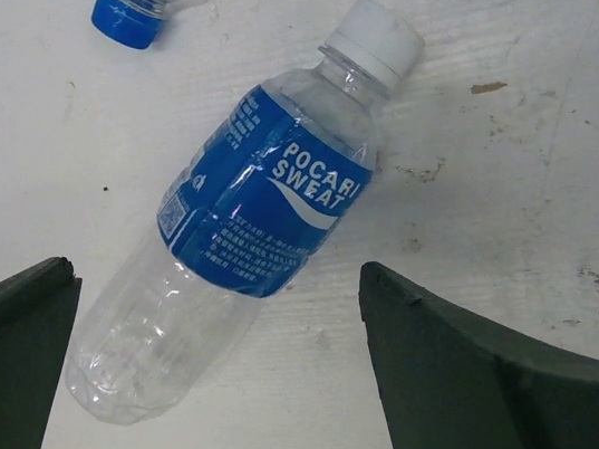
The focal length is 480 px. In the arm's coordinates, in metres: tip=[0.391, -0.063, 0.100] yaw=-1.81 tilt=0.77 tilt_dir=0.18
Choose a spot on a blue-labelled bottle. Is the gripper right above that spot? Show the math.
Blue-labelled bottle: pixel (264, 191)
Spot straight below the gripper: (249, 245)
Offset right in the picture ≈ 0.005 m
Offset up in the picture ≈ 0.021 m
Picture right, in the arm's axes = (cos(yaw), sin(yaw)) = (cos(-1.81), sin(-1.81)) = (-0.237, -0.972)
Picture up, in the arm's axes = (-sin(yaw), cos(yaw)) = (0.972, -0.237)
Move = offset right × picture right + offset up × picture up = 0.005 × (-0.237, -0.972) + 0.021 × (0.972, -0.237) = (0.019, -0.010) m
Goal = tip + move = (0.391, -0.063) + (0.019, -0.010) = (0.410, -0.073) m
Distance to move = √(0.019² + (-0.010)²) = 0.021 m
Lined up (within 0.02 m)? 0.021 ≥ 0.02, so no
